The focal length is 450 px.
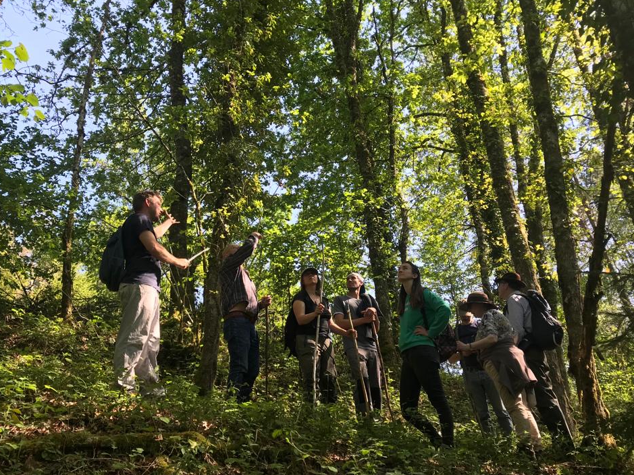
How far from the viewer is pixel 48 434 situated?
129 inches

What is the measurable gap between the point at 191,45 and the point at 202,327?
6.36 metres

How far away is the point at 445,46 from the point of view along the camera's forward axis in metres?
10.1

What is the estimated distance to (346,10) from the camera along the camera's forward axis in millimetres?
13084

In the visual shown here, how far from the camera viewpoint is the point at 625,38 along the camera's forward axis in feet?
13.3

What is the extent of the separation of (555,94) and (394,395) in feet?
21.3

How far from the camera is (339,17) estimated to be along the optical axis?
13.3 m

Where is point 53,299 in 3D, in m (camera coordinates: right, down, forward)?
(-5.46, 1.28, 9.50)

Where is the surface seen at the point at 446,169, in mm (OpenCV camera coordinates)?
(4988, -2635, 17386)

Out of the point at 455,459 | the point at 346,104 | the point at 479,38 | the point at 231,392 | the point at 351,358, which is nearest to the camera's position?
the point at 455,459

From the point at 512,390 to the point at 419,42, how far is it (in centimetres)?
1676

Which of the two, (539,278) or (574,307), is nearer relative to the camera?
(574,307)

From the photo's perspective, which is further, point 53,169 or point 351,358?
point 53,169

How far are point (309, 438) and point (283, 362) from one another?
623cm

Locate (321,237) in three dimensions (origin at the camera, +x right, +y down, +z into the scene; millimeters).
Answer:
(112, 8, 10500)

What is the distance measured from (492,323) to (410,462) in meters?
2.00

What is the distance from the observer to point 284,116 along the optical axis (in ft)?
33.7

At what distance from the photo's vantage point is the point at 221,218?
6.98m

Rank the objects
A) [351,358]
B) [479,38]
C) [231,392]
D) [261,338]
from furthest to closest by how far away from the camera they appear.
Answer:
1. [261,338]
2. [479,38]
3. [351,358]
4. [231,392]

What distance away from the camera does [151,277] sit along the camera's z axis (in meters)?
4.78

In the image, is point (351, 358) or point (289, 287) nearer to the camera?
point (351, 358)

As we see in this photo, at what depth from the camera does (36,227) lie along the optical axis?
26.6ft

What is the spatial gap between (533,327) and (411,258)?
616 inches
